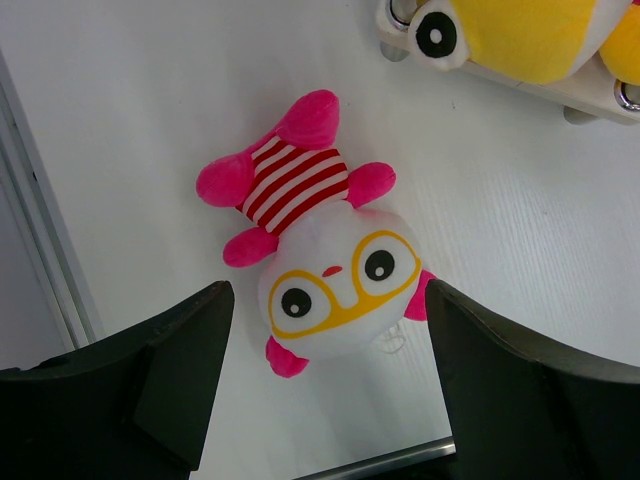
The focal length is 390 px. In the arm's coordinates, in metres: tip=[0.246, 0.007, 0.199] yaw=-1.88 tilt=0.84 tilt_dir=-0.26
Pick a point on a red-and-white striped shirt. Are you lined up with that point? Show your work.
Red-and-white striped shirt: pixel (296, 180)
Going straight down, the gripper lands at: (337, 265)
Error right in the picture ≈ -0.028 m
Error up in the picture ≈ 0.056 m
Picture right, in the arm's axes = (cos(yaw), sin(yaw)) = (cos(-1.88), sin(-1.88)) = (-0.304, -0.953)
Picture up, in the arm's axes = (-sin(yaw), cos(yaw)) = (0.953, -0.304)
Move = error right × picture right + error up × picture up = -0.028 × (-0.304, -0.953) + 0.056 × (0.953, -0.304) = (0.062, 0.010) m
Target = tip + move = (0.246, 0.007) + (0.062, 0.010) = (0.308, 0.017) m
Length of the move = √(0.062² + 0.010²) = 0.063 m
Lined up (within 0.02 m)? 0.063 ≥ 0.02, so no
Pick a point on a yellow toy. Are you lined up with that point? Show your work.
Yellow toy: pixel (532, 40)
Going straight down, the gripper lands at: (337, 265)
Error right in the picture ≈ 0.103 m
Error up in the picture ≈ 0.121 m
Picture right, in the arm's axes = (cos(yaw), sin(yaw)) = (cos(-1.88), sin(-1.88)) = (-0.304, -0.953)
Picture up, in the arm's axes = (-sin(yaw), cos(yaw)) = (0.953, -0.304)
Move = error right × picture right + error up × picture up = 0.103 × (-0.304, -0.953) + 0.121 × (0.953, -0.304) = (0.084, -0.135) m
Target = tip + move = (0.246, 0.007) + (0.084, -0.135) = (0.330, -0.128) m
Length of the move = √(0.084² + (-0.135)²) = 0.159 m
Lined up (within 0.02 m)? 0.159 ≥ 0.02, so no
